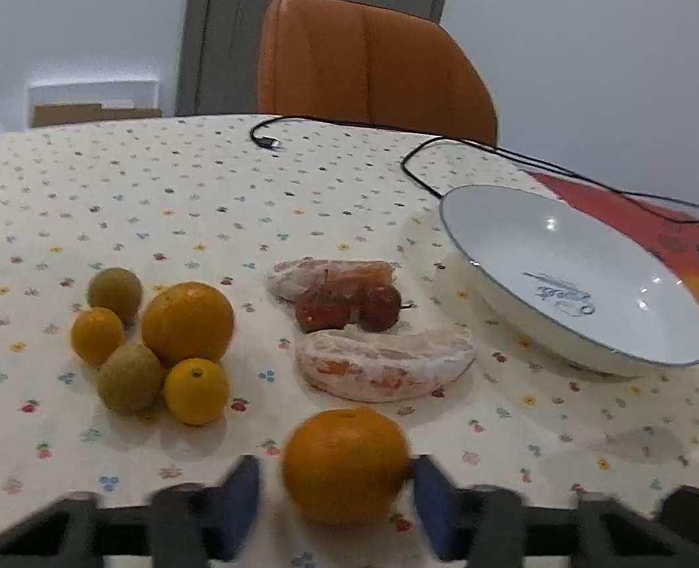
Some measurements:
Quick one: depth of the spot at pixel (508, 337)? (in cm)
28 centimeters.
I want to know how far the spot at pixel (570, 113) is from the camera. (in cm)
115 centimeters.
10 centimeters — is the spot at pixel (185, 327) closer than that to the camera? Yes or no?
No.
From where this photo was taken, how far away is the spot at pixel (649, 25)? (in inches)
34 inches.
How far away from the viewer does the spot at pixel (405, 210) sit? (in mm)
393 millimeters.
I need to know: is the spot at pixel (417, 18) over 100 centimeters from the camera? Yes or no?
No.
